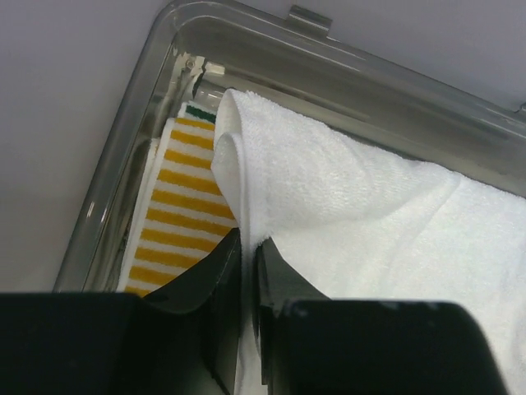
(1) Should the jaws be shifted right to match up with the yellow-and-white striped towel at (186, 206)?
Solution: no
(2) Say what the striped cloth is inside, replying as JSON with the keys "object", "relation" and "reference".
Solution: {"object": "striped cloth", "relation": "in", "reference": "grey plastic bin"}
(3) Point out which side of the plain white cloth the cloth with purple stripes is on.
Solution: There are no purple stripes; the striped cloth has yellow stripes and is to the left of the plain white one.
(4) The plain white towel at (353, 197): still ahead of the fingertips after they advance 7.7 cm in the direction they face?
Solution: no
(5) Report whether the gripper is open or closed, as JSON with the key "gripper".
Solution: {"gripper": "closed"}
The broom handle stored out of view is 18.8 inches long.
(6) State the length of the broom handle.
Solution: The broom handle is 18.8 inches long.
